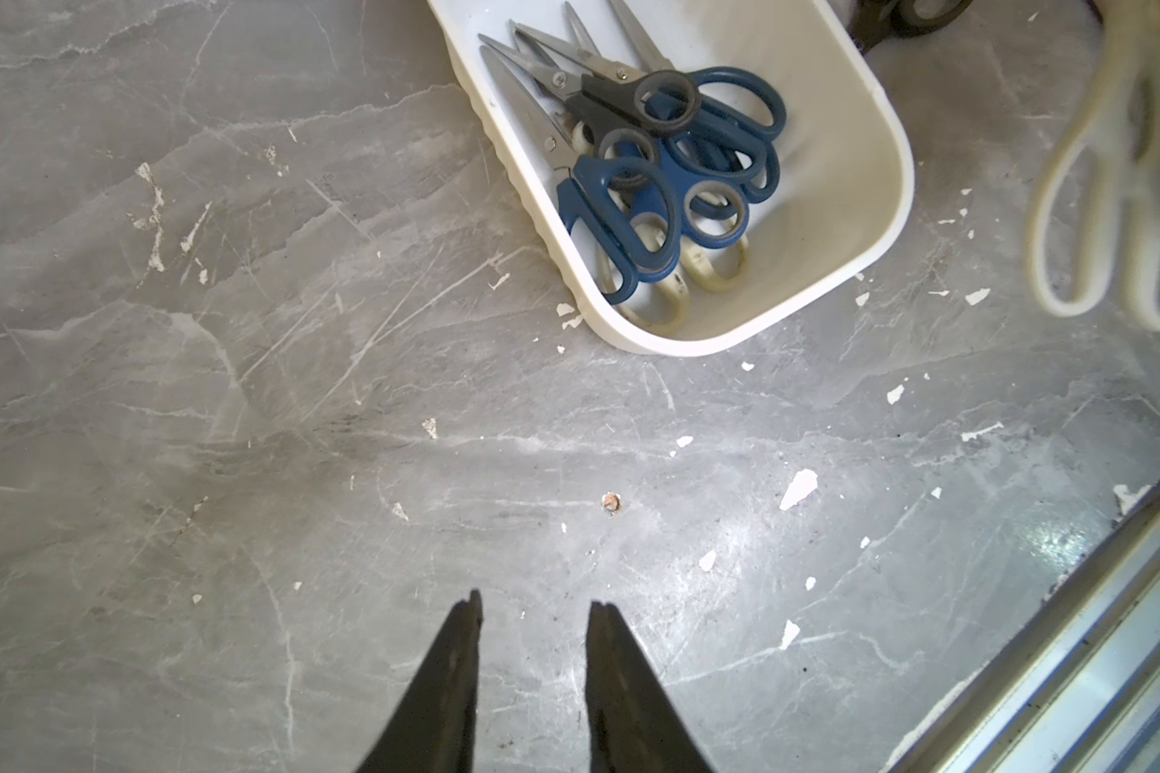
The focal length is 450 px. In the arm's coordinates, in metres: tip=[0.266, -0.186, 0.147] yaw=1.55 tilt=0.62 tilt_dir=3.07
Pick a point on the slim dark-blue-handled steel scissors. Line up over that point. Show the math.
Slim dark-blue-handled steel scissors: pixel (584, 197)
Going straight down, the gripper lands at: (516, 525)
Gap right in the image ≈ 0.035 m
Gap up in the image ≈ 0.158 m
Image right, in the arm's axes = (cos(yaw), sin(yaw)) = (cos(1.55), sin(1.55)) = (0.021, 1.000)
Image up, in the arm's axes = (-sin(yaw), cos(yaw)) = (-1.000, 0.021)
Move = gap right × image right + gap up × image up = 0.035 × (0.021, 1.000) + 0.158 × (-1.000, 0.021) = (-0.157, 0.038) m
Goal = tip + move = (0.266, -0.186) + (-0.157, 0.038) = (0.109, -0.148) m
Distance to move = √((-0.157)² + 0.038²) = 0.162 m
Already lined up (within 0.02 m)? 0.162 ≥ 0.02, so no
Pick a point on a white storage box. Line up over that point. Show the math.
White storage box: pixel (835, 214)
Going straight down, the gripper lands at: (516, 525)
Gap right in the image ≈ 0.159 m
Gap up in the image ≈ 0.144 m
Image right, in the arm's axes = (cos(yaw), sin(yaw)) = (cos(1.55), sin(1.55)) = (0.021, 1.000)
Image up, in the arm's axes = (-sin(yaw), cos(yaw)) = (-1.000, 0.021)
Move = gap right × image right + gap up × image up = 0.159 × (0.021, 1.000) + 0.144 × (-1.000, 0.021) = (-0.141, 0.162) m
Goal = tip + move = (0.266, -0.186) + (-0.141, 0.162) = (0.125, -0.024) m
Distance to move = √((-0.141)² + 0.162²) = 0.215 m
Already lined up (within 0.02 m)? 0.215 ≥ 0.02, so no
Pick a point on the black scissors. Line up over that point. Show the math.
Black scissors: pixel (884, 23)
Going straight down, the gripper lands at: (516, 525)
Gap right in the image ≈ 0.226 m
Gap up in the image ≈ 0.279 m
Image right, in the arm's axes = (cos(yaw), sin(yaw)) = (cos(1.55), sin(1.55)) = (0.021, 1.000)
Image up, in the arm's axes = (-sin(yaw), cos(yaw)) = (-1.000, 0.021)
Move = gap right × image right + gap up × image up = 0.226 × (0.021, 1.000) + 0.279 × (-1.000, 0.021) = (-0.274, 0.232) m
Goal = tip + move = (0.266, -0.186) + (-0.274, 0.232) = (-0.008, 0.046) m
Distance to move = √((-0.274)² + 0.232²) = 0.359 m
Already lined up (within 0.02 m)? 0.359 ≥ 0.02, so no
